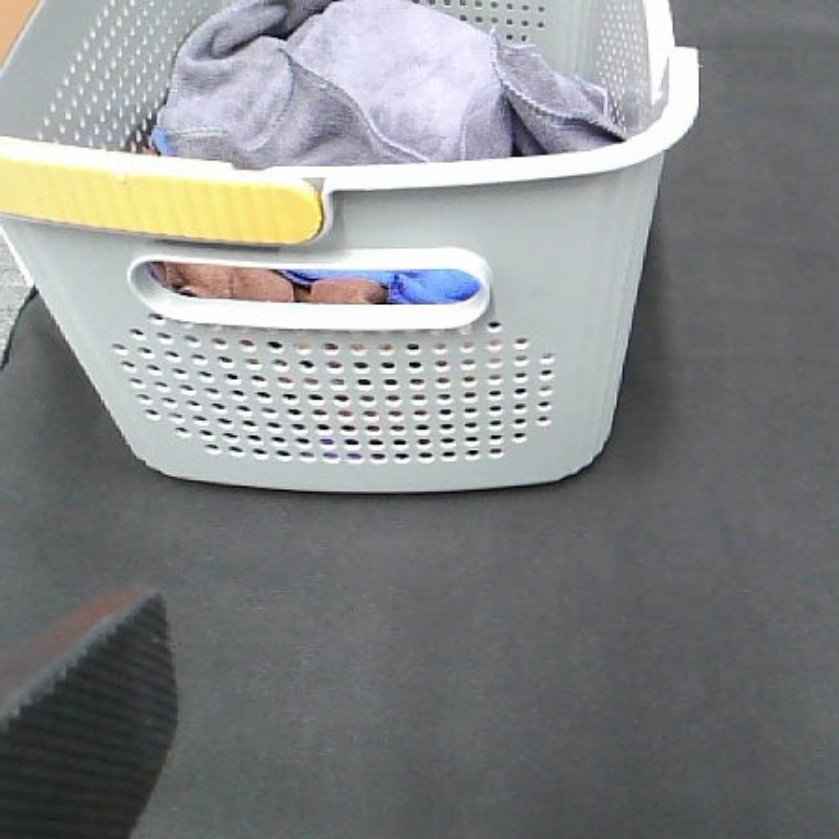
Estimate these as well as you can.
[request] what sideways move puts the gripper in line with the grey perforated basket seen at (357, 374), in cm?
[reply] 6.6 left
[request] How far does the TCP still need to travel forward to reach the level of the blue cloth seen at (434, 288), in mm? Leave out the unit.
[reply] 317
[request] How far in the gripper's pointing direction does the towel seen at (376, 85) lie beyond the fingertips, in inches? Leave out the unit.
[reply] 17.0
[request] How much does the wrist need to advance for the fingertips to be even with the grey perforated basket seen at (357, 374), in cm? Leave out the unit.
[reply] 23.4
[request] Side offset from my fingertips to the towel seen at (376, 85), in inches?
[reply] 3.2 left
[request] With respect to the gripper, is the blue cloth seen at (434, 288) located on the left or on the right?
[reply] left
